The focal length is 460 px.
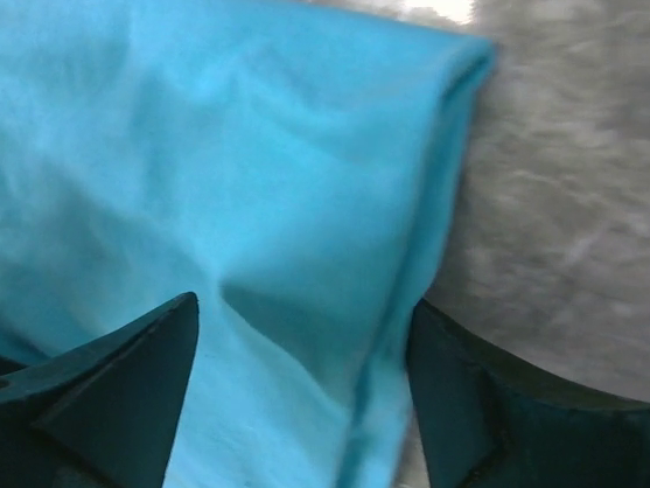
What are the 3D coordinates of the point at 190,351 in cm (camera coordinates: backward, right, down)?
(-13.8, -4.1, 3.3)

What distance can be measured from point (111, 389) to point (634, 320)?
0.426 feet

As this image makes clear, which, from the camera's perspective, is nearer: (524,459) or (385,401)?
(524,459)

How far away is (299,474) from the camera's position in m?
0.164

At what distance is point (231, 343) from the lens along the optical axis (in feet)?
0.529

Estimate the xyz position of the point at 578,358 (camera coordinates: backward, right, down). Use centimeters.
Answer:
(-13.5, 7.4, 3.4)

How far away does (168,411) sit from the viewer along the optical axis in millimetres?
116

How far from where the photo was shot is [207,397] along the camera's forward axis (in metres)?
0.174

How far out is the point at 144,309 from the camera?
0.178m

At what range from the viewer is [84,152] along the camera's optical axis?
0.167 meters

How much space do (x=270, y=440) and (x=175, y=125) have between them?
0.116 meters

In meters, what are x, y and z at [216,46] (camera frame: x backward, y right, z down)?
(-0.135, -0.032, -0.058)

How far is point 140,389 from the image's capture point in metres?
0.098

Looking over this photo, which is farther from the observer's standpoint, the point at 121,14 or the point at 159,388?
the point at 121,14

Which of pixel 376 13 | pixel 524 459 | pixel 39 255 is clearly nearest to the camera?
pixel 524 459

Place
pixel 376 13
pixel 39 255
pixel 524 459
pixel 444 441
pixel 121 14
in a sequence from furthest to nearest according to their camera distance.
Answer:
pixel 39 255 > pixel 121 14 > pixel 376 13 > pixel 444 441 > pixel 524 459

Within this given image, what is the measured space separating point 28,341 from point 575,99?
0.233 m

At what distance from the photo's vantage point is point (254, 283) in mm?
145

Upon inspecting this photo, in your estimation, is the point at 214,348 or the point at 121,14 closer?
the point at 121,14

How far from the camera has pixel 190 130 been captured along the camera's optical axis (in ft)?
0.481

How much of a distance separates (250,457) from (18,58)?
0.173 m

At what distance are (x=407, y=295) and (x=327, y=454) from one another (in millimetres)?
65

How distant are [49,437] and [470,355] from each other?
7.5 centimetres
